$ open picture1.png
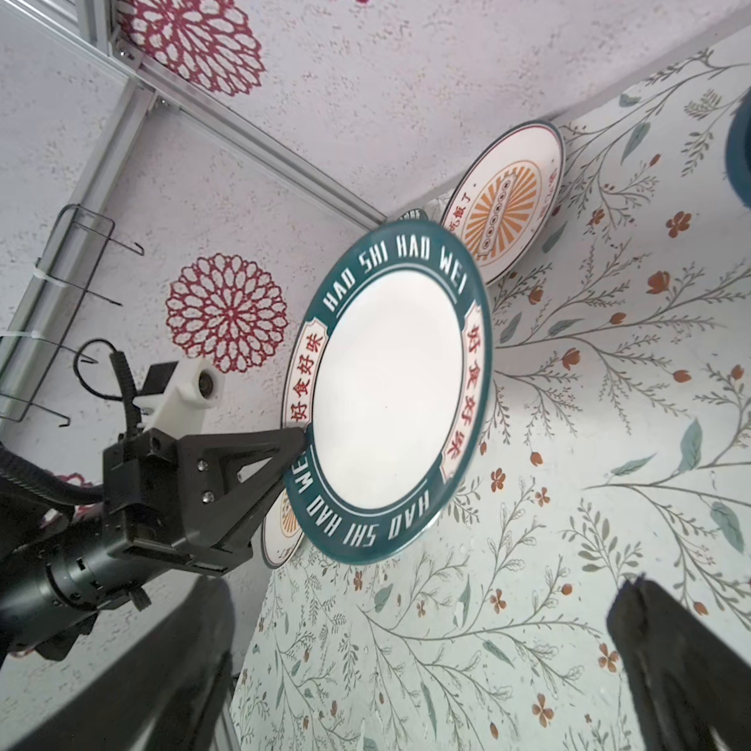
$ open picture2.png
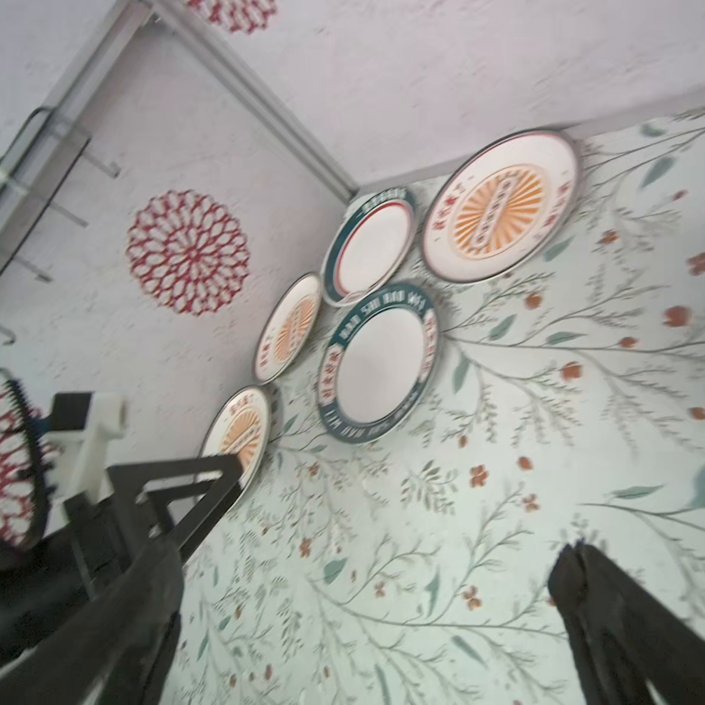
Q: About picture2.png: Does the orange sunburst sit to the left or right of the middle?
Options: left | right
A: right
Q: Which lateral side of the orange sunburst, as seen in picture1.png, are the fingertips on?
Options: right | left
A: left
